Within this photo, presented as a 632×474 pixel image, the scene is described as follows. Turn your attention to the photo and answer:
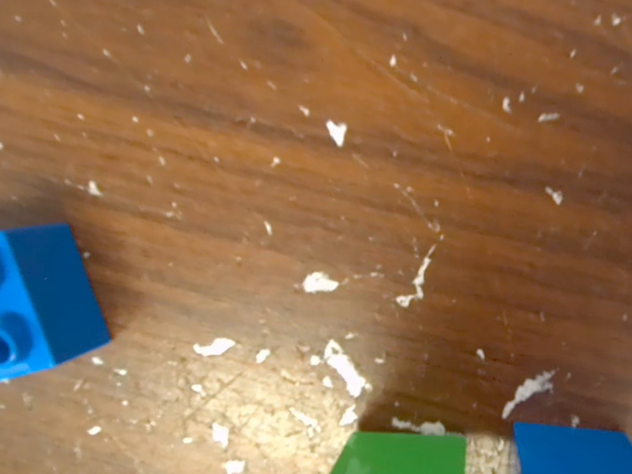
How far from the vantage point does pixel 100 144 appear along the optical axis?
0.147m

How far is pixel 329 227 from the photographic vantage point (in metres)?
0.132

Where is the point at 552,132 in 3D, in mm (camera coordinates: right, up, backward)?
(58, 24, -114)

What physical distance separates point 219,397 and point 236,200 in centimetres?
5.2

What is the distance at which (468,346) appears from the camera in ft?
0.409

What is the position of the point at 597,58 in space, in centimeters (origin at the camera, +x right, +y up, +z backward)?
(6.7, 4.0, -11.0)

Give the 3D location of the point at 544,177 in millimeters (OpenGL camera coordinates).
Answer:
(57, 14, -116)

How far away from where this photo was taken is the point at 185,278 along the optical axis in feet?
0.475

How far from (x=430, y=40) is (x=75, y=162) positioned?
0.096 meters

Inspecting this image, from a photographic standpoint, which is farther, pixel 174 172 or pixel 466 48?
pixel 174 172

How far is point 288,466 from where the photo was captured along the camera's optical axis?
142mm

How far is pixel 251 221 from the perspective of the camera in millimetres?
138

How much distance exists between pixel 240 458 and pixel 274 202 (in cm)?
6.9

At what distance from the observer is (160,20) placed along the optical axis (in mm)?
139

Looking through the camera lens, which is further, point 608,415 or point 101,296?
point 101,296

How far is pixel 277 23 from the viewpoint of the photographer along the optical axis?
0.430 ft

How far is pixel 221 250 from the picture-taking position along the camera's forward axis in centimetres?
14.1

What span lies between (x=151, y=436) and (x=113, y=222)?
5.7cm

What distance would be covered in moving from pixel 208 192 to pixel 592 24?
0.102 metres

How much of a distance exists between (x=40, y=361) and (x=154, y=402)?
29 mm

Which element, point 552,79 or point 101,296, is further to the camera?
point 101,296
